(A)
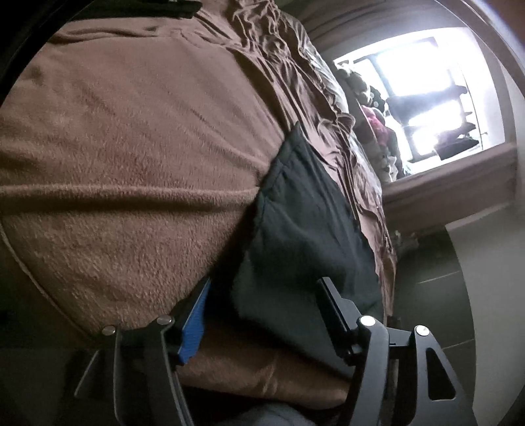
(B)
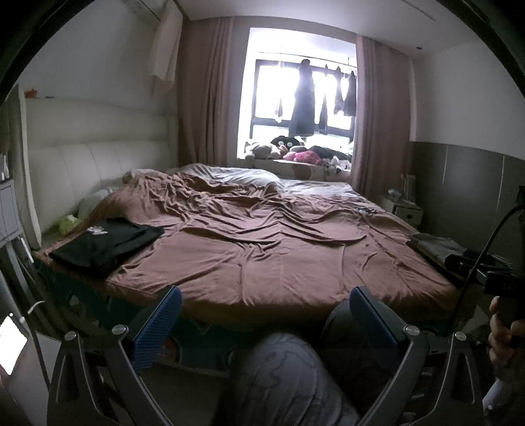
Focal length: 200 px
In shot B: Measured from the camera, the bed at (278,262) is 560 mm away.
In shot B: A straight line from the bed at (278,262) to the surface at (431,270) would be 547 mm long.
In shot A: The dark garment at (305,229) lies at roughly 207 mm from the camera.
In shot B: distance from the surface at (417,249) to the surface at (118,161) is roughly 1613 mm
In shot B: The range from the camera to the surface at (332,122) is 2372 mm.
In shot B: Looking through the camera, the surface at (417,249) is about 652 mm away.
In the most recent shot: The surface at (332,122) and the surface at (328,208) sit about 1969 mm from each other.
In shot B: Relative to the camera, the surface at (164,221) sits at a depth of 783 mm.
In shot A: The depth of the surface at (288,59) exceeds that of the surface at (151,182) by 456 mm.
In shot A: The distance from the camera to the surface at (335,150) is 570 mm.
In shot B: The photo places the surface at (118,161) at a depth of 956 mm.
